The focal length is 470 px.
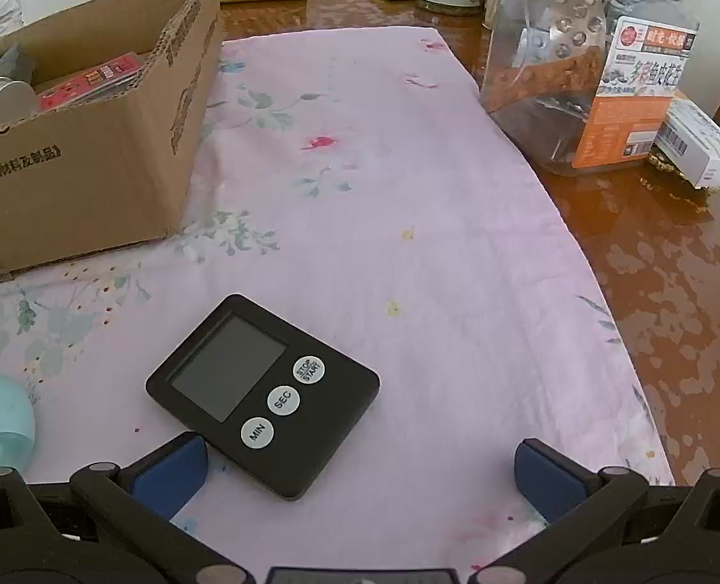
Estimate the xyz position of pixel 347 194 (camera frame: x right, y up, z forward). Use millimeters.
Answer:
(-6, 47, 225)

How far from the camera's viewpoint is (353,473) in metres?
0.143

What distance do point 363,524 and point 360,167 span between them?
0.172 metres

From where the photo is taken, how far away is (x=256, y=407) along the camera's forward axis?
14.8 centimetres

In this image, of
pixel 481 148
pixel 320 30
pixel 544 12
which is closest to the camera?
pixel 544 12

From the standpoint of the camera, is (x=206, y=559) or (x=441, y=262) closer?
(x=206, y=559)

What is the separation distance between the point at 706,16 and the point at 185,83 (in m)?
1.076

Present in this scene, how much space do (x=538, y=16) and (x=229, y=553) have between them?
28.1 cm

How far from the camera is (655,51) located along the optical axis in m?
0.185

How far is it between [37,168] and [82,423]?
3.98 inches

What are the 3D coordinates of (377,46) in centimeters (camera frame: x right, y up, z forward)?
(1.4, 19.7, 34.4)

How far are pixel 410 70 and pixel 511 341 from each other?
0.230 meters

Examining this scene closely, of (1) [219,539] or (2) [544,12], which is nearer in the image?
(1) [219,539]

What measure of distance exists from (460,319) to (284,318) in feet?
0.222

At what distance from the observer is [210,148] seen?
251 millimetres

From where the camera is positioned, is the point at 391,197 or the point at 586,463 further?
the point at 391,197

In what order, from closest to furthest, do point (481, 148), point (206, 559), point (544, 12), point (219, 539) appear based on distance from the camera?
point (206, 559)
point (219, 539)
point (544, 12)
point (481, 148)

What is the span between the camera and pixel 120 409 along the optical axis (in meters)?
0.154

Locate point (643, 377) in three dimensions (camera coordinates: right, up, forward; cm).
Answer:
(11.5, -3.3, 16.6)

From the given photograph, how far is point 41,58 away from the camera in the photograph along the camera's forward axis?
306 mm

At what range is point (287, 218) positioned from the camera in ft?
0.701

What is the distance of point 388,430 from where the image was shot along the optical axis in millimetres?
152

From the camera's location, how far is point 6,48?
0.284m
